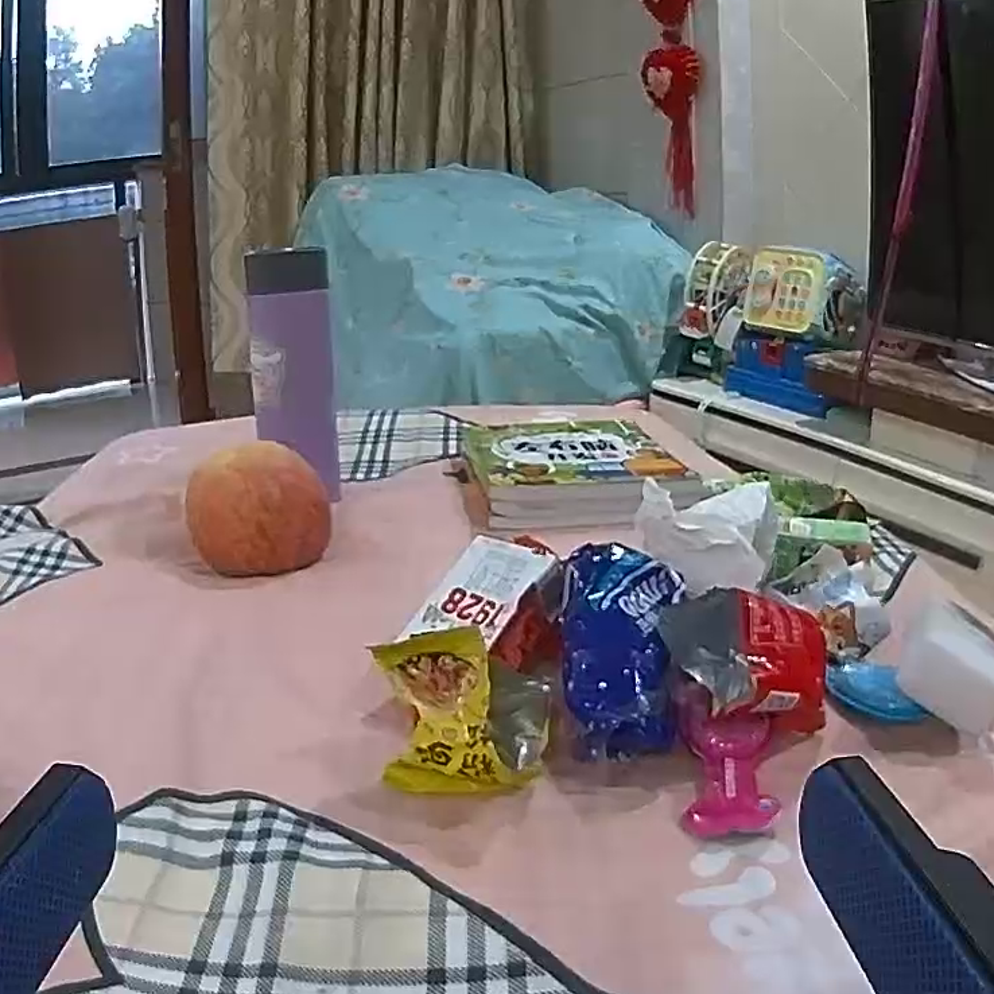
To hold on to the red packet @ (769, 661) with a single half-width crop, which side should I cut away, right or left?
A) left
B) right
A) left

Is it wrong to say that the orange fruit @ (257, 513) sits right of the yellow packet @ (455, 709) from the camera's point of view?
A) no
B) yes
B) yes

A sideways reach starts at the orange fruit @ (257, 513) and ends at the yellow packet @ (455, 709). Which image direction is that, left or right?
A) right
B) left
A) right

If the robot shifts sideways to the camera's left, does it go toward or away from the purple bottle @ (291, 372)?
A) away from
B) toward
B) toward

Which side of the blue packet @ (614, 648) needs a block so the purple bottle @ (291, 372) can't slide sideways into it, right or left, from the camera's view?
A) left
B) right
A) left

